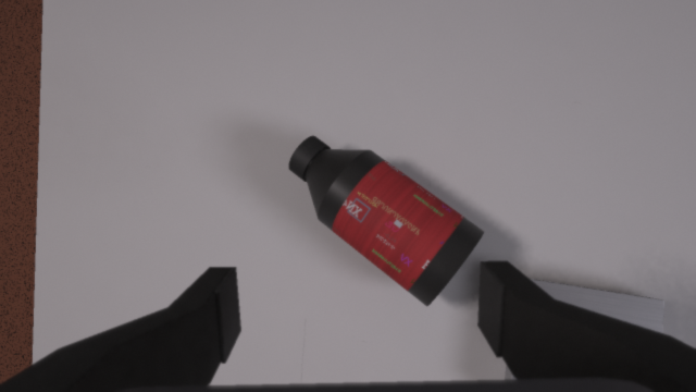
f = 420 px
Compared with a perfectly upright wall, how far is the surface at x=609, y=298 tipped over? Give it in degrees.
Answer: 90 degrees.
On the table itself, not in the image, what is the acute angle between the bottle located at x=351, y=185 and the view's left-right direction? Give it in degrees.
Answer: 38 degrees.
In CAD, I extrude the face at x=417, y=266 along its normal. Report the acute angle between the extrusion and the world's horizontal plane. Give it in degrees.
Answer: 64 degrees.
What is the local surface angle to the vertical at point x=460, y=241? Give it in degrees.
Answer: 61 degrees.
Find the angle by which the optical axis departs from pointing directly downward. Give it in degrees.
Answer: 14 degrees.
